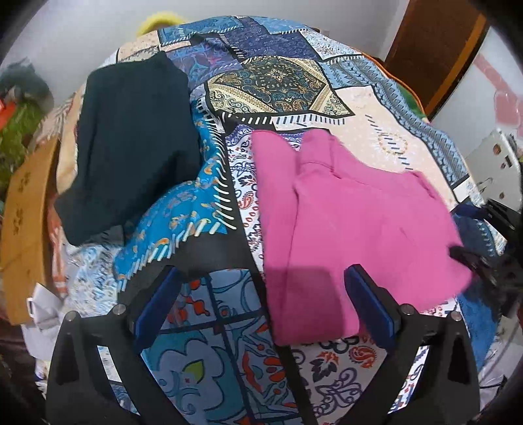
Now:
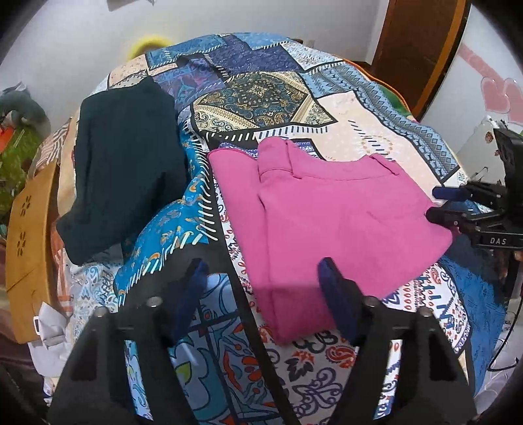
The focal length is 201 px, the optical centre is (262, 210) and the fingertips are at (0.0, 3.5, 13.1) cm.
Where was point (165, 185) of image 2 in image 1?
[177, 165]
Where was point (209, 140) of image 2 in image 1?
[225, 120]
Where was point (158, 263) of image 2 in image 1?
[166, 250]
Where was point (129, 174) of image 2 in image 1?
[136, 151]
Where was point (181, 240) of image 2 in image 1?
[197, 228]
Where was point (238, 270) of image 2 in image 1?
[259, 264]
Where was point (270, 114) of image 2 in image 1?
[288, 100]
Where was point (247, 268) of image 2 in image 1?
[269, 262]
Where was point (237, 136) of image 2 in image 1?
[254, 119]
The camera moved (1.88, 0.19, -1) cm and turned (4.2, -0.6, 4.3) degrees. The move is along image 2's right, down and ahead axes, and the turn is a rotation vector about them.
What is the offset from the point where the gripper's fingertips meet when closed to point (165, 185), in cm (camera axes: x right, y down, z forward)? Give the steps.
Same point in image 1: (177, 165)
Lens distortion: too large to triangulate
Depth ≈ 21.0 cm
Right of the camera ≈ -11.0 cm
Down from the camera ≈ -2.9 cm
From the fingertips = (right, down, depth) - fingertips = (-11.0, -2.9, 21.0) - (0.0, 3.5, 13.1) = (-11.0, -6.4, 7.9) cm
Between the fingers? no
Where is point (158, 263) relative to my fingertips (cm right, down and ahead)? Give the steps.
Same point in image 1: (166, 250)
Lens distortion: too large to triangulate
Depth ≈ 15.4 cm
Right of the camera ≈ -9.0 cm
Down from the camera ≈ 4.6 cm
From the fingertips = (right, down, depth) - fingertips = (-9.0, 4.6, 15.4) - (0.0, 3.5, 13.1) = (-9.0, 1.1, 2.3) cm
Between the fingers? no
